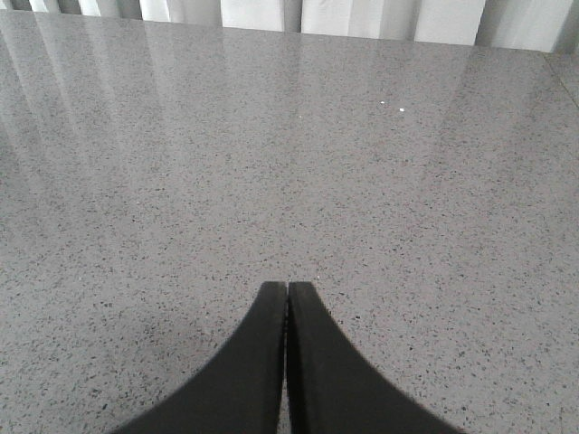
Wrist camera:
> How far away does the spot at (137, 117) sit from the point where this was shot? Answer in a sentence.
The spot at (137, 117) has a depth from the camera of 21.1 inches.
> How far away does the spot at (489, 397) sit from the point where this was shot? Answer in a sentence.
The spot at (489, 397) has a depth from the camera of 12.0 inches.
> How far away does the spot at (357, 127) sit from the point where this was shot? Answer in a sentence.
The spot at (357, 127) has a depth from the camera of 21.1 inches.
